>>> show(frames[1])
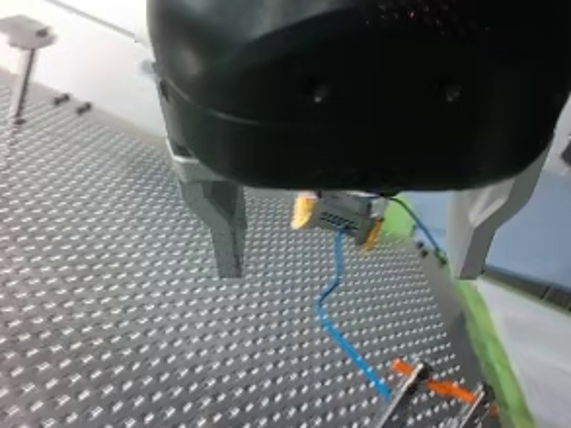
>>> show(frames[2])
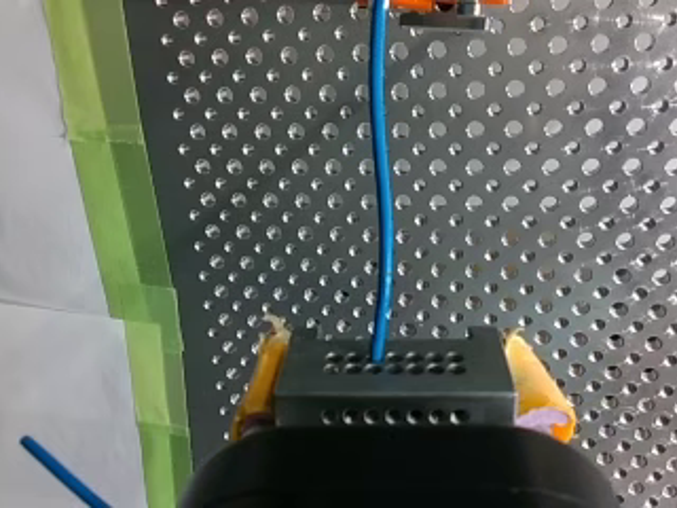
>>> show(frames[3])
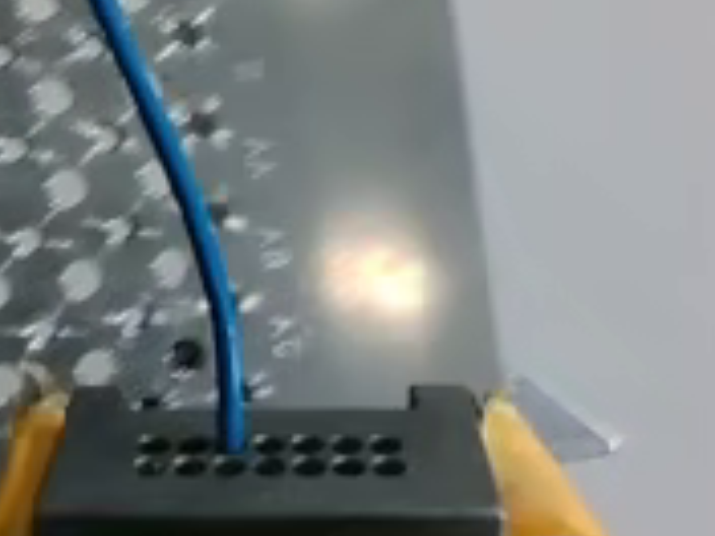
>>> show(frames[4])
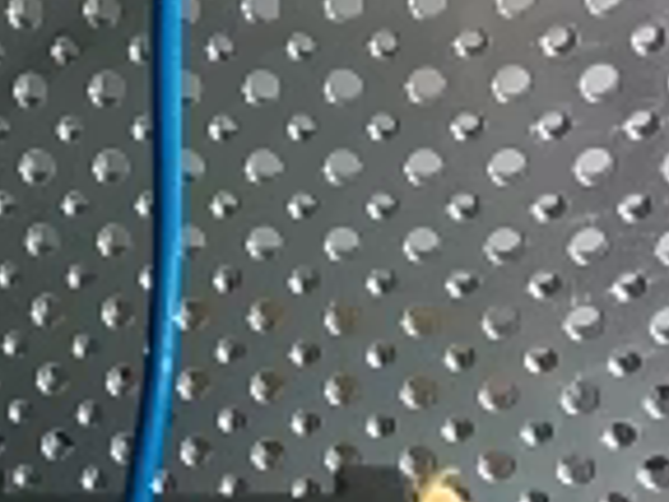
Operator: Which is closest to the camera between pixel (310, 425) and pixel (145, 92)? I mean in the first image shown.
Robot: pixel (310, 425)
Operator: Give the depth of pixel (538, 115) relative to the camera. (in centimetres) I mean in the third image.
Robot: 29.8
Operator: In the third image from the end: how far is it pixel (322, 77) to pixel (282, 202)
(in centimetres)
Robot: 7.6
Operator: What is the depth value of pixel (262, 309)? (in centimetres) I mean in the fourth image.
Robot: 37.2
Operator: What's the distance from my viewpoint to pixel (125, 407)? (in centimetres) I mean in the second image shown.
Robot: 46.8
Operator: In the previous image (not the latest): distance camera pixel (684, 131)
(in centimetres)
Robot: 31.0
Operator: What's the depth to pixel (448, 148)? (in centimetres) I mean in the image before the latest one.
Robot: 28.0
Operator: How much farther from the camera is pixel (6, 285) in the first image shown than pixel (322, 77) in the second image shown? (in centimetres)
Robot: 6.6
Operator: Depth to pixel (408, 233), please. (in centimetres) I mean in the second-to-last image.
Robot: 27.8
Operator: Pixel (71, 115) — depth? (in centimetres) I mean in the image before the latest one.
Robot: 25.6
